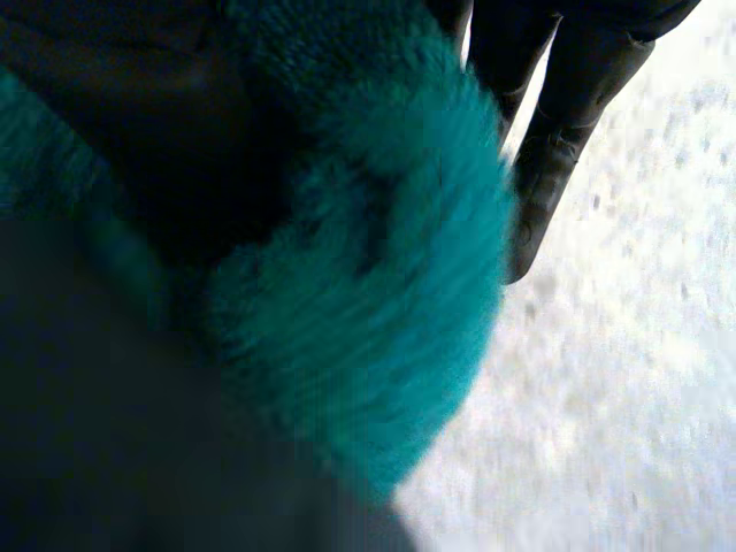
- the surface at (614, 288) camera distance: 490 millimeters
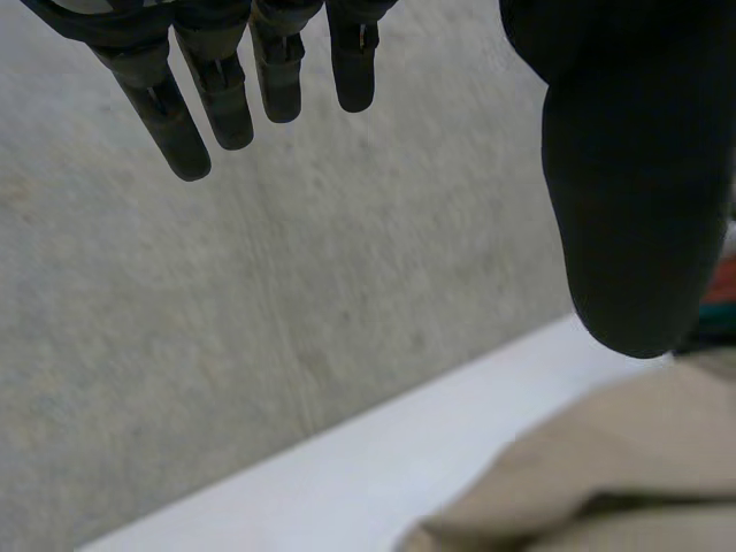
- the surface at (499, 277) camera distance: 829 millimeters
